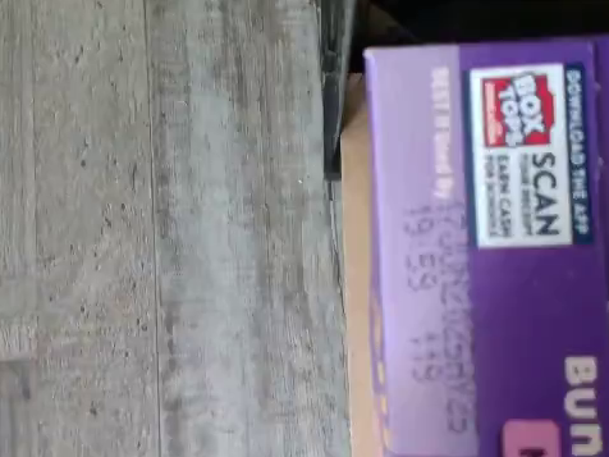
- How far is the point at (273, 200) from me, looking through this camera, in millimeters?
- approximately 381 millimeters
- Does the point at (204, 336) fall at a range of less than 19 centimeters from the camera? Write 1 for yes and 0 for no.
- 0
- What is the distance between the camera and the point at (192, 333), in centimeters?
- approximately 37 centimeters
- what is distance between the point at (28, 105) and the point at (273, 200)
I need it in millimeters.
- approximately 128 millimeters
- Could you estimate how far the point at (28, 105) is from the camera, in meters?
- approximately 0.39 meters
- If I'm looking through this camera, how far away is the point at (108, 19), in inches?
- approximately 15 inches
